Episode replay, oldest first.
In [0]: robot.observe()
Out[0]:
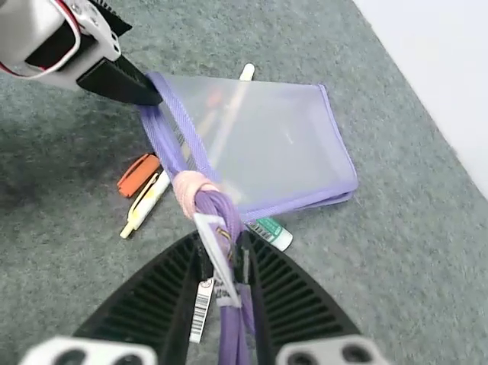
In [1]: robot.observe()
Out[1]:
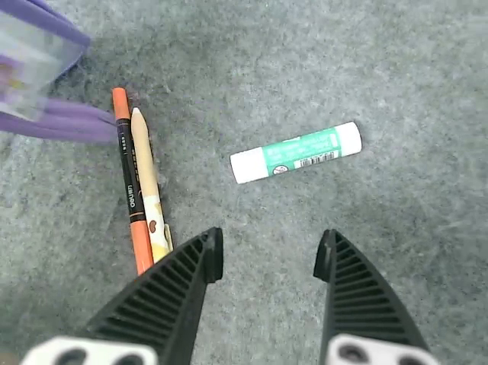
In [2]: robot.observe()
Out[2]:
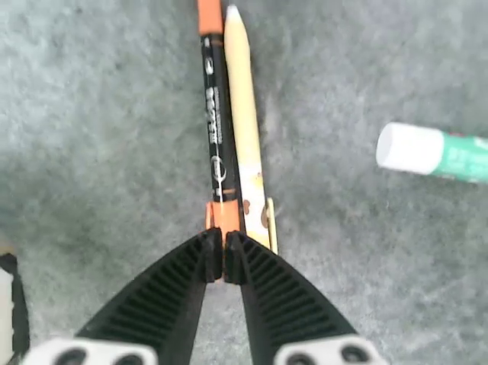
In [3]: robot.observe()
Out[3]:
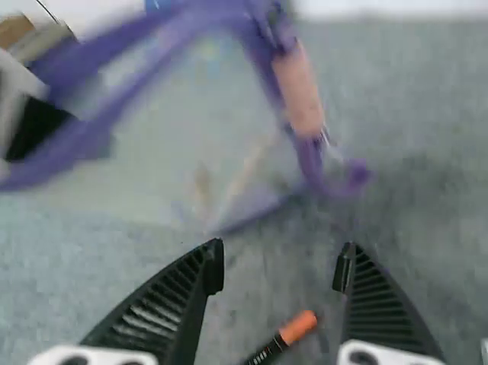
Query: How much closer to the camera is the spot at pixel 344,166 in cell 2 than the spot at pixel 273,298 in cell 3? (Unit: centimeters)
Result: 8 cm
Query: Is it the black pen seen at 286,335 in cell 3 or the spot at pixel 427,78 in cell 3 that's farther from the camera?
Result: The spot at pixel 427,78 in cell 3
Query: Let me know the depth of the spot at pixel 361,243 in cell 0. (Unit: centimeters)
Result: 36 cm
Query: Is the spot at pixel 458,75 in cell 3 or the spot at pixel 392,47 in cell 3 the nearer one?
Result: The spot at pixel 458,75 in cell 3
